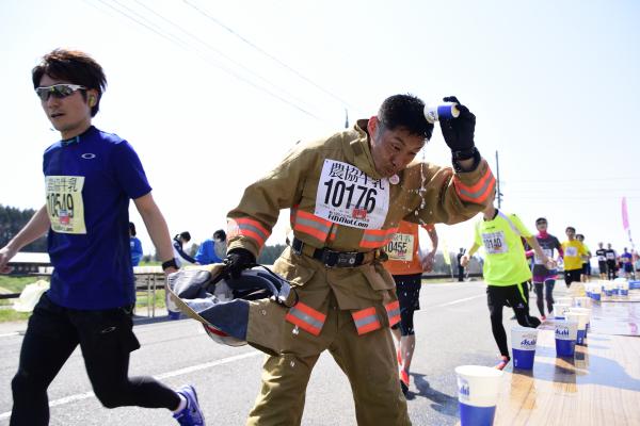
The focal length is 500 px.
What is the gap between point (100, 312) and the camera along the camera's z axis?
98.4 inches

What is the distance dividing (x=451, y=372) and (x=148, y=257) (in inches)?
1427

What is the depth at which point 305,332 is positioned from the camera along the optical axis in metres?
2.35

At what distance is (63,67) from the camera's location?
266 centimetres

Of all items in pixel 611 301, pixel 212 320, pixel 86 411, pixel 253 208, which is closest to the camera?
pixel 212 320

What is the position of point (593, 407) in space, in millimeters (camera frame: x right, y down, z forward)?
(1130, 804, 2084)

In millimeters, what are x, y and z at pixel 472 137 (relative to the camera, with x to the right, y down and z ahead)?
(663, -328, 2201)

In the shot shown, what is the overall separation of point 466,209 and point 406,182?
329 millimetres

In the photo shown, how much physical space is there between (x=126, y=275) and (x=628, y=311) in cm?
503

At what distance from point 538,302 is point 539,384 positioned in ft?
27.1

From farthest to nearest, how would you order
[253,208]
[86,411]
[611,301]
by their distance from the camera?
[611,301] > [86,411] > [253,208]

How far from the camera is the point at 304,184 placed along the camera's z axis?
2479 mm

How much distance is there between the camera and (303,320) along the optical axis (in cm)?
235

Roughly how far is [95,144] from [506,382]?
7.89ft

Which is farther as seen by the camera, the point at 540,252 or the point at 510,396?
the point at 540,252

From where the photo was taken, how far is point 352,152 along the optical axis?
250cm

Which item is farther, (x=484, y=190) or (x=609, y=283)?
(x=609, y=283)

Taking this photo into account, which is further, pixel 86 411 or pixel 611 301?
pixel 611 301

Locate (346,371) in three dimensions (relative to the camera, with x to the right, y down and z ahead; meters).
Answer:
(0.13, 0.78, 2.49)

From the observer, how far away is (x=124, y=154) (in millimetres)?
2621

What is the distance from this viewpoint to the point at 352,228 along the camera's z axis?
2.45m

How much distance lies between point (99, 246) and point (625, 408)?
250 cm

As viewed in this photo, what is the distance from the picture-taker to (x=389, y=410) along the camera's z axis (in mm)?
2307
